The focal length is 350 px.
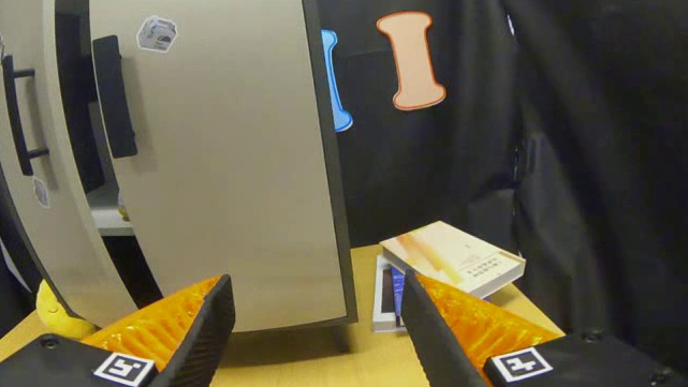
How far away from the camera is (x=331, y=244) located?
0.410 meters

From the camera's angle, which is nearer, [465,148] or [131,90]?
[131,90]

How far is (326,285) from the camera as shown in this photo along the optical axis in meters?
0.430

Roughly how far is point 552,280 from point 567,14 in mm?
827

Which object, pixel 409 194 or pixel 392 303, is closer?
pixel 392 303

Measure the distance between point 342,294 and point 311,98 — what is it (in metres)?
0.289

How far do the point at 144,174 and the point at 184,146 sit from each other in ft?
0.185

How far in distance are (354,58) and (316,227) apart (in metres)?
0.604

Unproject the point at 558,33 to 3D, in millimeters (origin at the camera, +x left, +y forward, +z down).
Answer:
(-582, 670, -436)

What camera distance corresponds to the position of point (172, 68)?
281 mm

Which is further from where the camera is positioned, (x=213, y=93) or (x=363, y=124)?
(x=363, y=124)

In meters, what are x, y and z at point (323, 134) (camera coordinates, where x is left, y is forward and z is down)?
(0.022, 0.362, -0.072)

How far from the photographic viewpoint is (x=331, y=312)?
1.481 feet

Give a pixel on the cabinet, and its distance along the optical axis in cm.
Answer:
(163,67), 27.8 cm

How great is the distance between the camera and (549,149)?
87.8 cm

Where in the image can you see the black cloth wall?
(647, 67)

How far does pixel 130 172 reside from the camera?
0.304 m

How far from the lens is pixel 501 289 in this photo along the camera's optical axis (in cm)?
65.2

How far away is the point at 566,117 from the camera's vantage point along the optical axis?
0.769m
